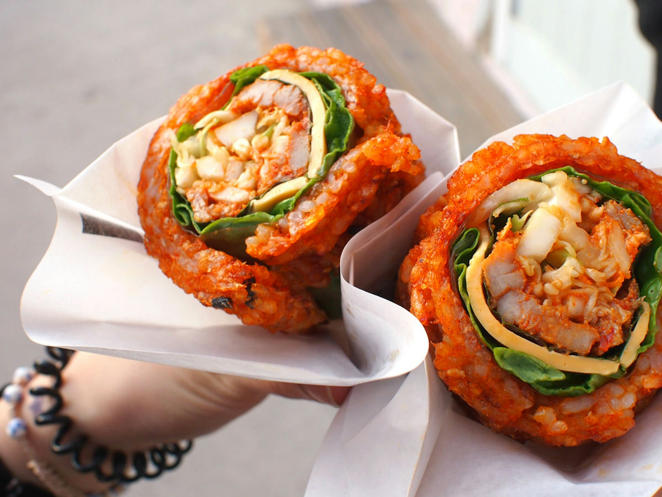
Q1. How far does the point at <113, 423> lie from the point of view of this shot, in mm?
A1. approximately 283 millimetres

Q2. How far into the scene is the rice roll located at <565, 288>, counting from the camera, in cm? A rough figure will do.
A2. approximately 20 centimetres

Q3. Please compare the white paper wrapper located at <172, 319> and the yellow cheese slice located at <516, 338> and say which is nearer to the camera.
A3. the yellow cheese slice

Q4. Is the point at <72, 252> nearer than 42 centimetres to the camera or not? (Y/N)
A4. Y

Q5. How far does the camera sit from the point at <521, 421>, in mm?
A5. approximately 206 millimetres

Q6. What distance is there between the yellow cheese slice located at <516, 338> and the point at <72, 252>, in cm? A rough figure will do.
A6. approximately 12 centimetres

